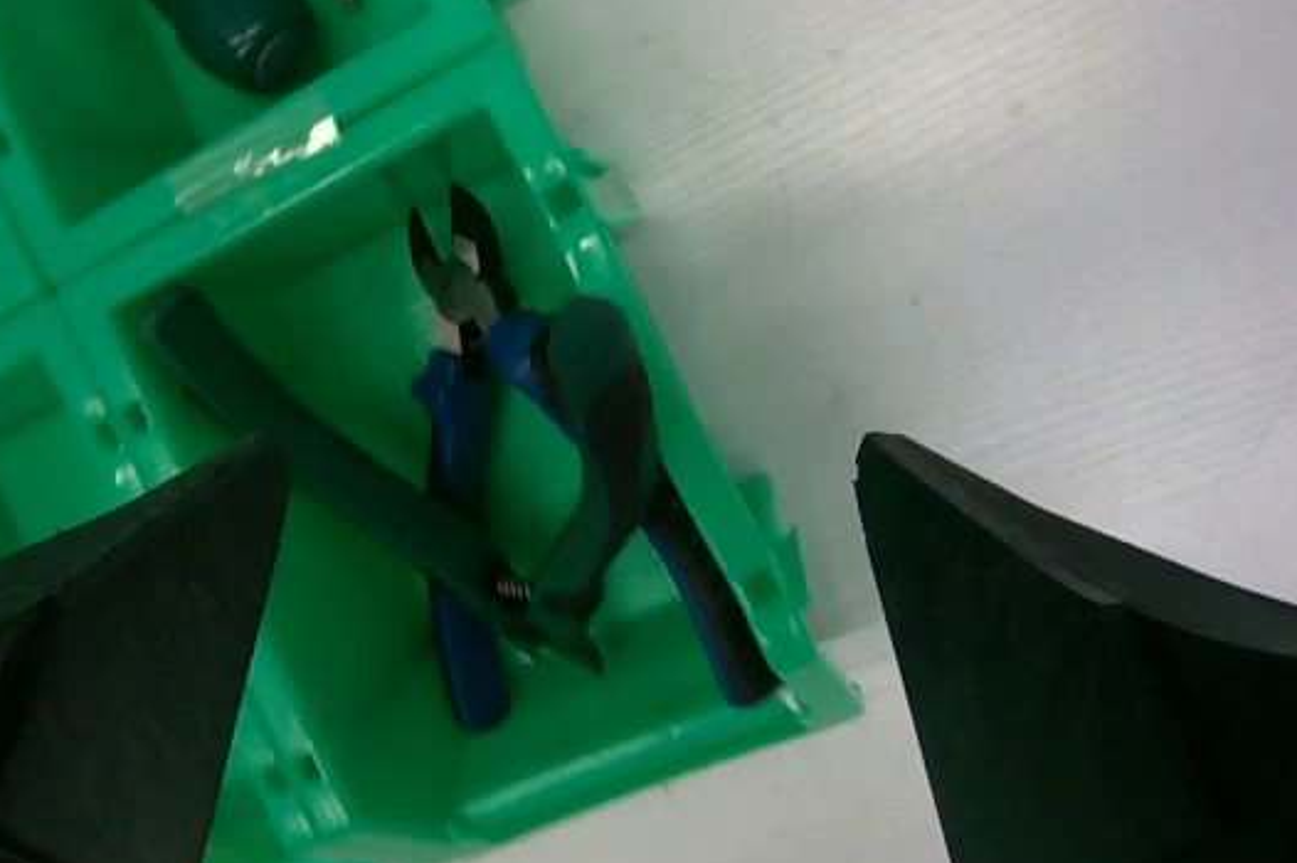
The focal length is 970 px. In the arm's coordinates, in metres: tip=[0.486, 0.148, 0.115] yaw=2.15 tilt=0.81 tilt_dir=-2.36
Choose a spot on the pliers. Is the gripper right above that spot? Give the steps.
Pliers: pixel (588, 403)
Where the gripper would land: (599, 436)
Offset right in the picture ≈ -0.001 m
Offset up in the picture ≈ 0.006 m
Picture right, in the arm's axes = (cos(yaw), sin(yaw)) = (cos(2.15), sin(2.15)) = (-0.547, 0.837)
Picture up, in the arm's axes = (-sin(yaw), cos(yaw)) = (-0.837, -0.547)
Move = offset right × picture right + offset up × picture up = -0.001 × (-0.547, 0.837) + 0.006 × (-0.837, -0.547) = (-0.004, -0.004) m
Goal = tip + move = (0.486, 0.148) + (-0.004, -0.004) = (0.482, 0.144) m
Length of the move = √((-0.004)² + (-0.004)²) = 0.006 m
Lined up (within 0.02 m)? 0.006 < 0.02, so yes
